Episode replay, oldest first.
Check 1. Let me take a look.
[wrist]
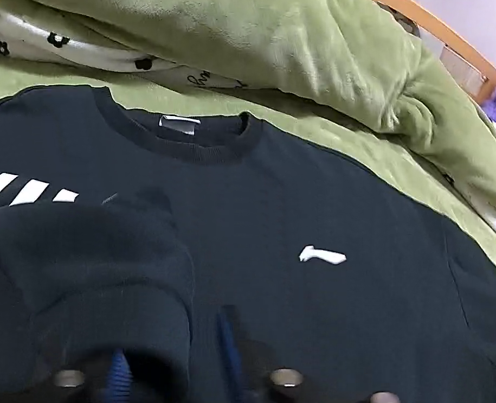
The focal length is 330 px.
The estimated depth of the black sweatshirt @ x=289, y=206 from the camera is 28.3 centimetres.
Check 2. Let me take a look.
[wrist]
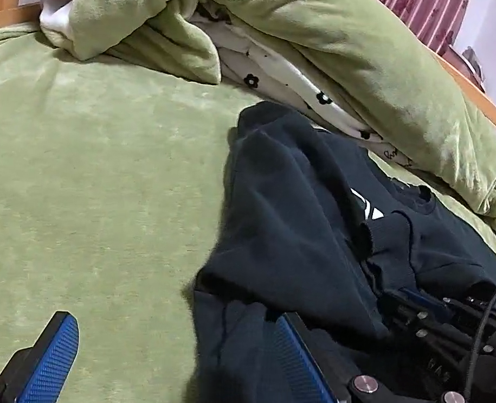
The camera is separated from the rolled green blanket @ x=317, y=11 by 43.6 centimetres.
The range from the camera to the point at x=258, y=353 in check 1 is 9.0 centimetres.
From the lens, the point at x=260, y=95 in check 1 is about 42.2 centimetres away.
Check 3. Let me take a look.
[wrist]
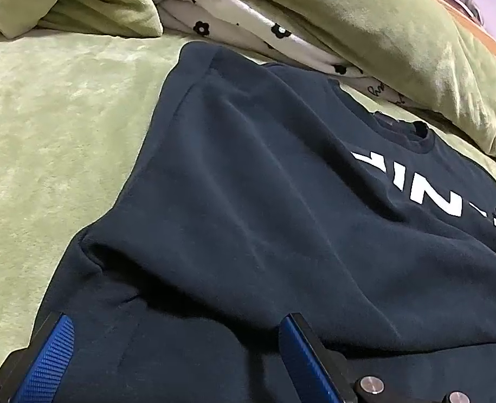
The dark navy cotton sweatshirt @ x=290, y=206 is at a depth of 17.8 centimetres.
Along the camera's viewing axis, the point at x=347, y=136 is 30.4 centimetres out.
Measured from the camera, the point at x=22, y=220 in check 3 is 14.4 centimetres away.
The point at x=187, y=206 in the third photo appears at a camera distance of 15.7 centimetres.
